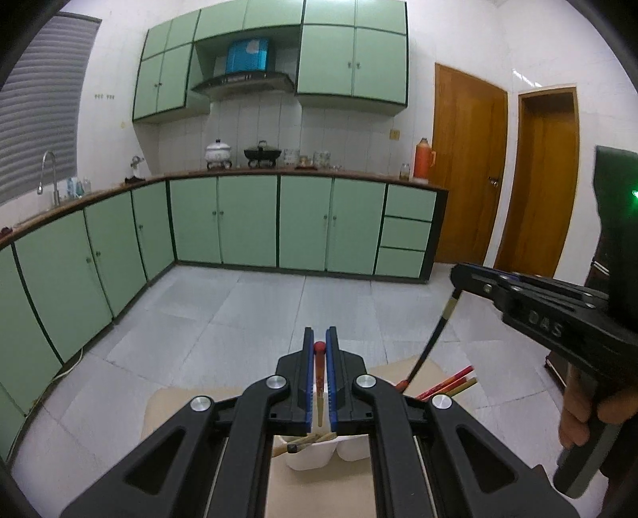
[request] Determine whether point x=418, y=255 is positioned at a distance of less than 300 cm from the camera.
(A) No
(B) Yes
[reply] B
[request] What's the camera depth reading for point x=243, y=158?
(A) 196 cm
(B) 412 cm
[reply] A
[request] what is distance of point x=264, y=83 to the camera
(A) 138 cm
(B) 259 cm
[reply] A
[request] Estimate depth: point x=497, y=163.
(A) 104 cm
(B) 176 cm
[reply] B
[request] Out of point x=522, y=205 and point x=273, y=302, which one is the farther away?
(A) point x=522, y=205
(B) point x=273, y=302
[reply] A
